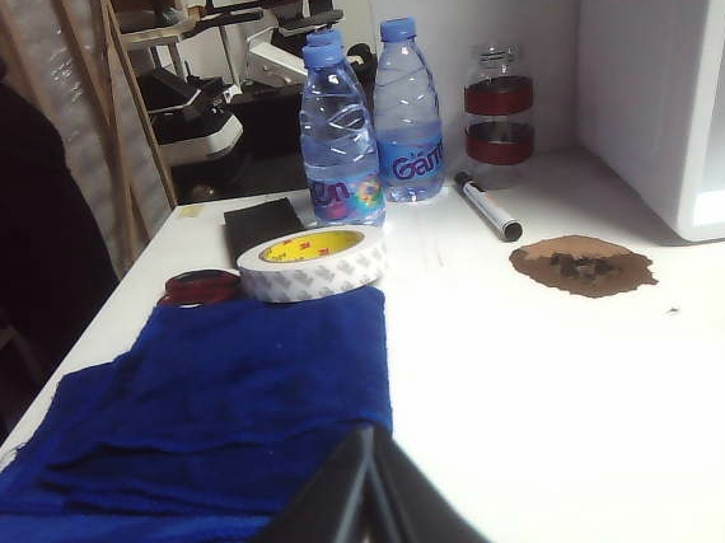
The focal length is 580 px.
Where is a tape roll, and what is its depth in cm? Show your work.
Location: (303, 266)
Edges: (242, 278), (384, 249)
Size in pixels = √((384 − 242)² + (278 − 249)²) = 145 px
Real size ≈ 10.9 cm
Distance from the camera = focal length × real size ÷ size in pixels = 580 × 10.9 ÷ 145 = 43.6 cm
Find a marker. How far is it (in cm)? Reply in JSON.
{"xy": [510, 229], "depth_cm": 48.3}
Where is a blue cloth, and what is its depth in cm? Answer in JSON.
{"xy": [185, 439], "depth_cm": 31.2}
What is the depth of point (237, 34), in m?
3.535
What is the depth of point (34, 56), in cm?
165.7
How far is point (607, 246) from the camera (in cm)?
44.8
